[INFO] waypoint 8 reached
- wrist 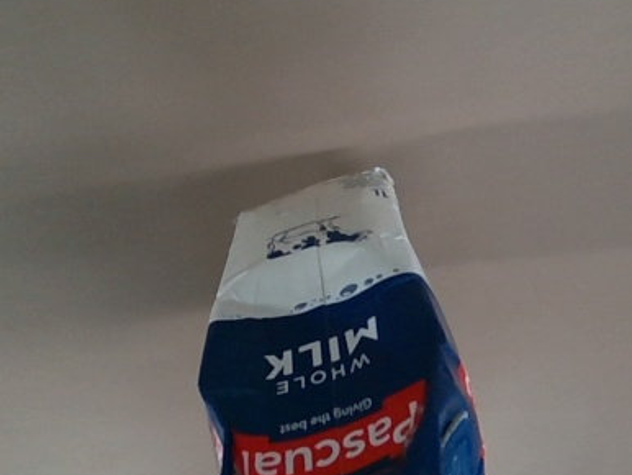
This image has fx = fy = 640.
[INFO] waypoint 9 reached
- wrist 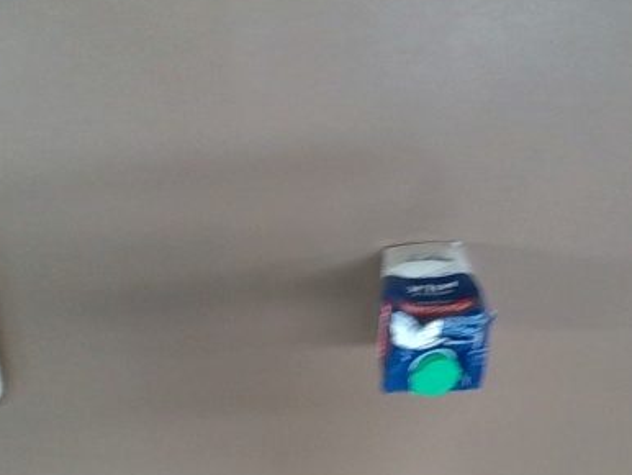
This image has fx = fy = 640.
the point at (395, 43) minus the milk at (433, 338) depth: 144 mm
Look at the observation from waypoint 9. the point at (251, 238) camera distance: 623 mm
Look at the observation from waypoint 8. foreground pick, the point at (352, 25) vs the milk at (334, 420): the milk at (334, 420)
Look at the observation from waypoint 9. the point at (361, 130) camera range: 587 mm
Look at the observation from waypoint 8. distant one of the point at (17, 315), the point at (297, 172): the point at (17, 315)
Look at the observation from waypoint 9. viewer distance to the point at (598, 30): 544 mm
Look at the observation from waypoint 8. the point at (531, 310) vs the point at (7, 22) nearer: the point at (7, 22)
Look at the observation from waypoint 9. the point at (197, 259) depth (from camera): 634 mm
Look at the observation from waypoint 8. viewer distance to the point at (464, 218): 361 mm
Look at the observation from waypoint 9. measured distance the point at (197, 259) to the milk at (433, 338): 291 mm
